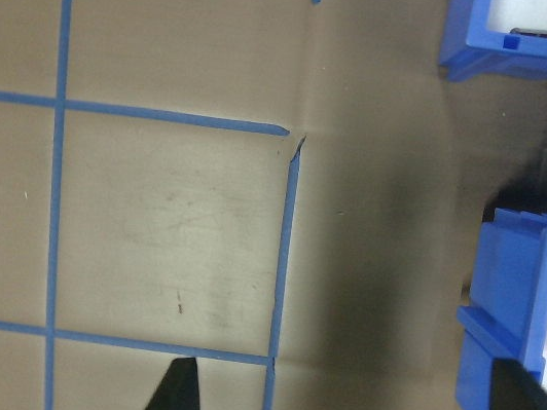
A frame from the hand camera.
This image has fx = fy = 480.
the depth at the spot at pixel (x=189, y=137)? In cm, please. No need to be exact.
49 centimeters.
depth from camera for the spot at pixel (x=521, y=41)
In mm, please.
340 millimeters.
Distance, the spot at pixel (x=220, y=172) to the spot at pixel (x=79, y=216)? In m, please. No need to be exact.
0.16 meters.
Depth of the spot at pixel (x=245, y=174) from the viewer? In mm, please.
487 millimeters.
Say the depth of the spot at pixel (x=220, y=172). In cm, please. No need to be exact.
49 centimeters.
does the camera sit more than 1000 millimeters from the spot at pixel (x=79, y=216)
No.
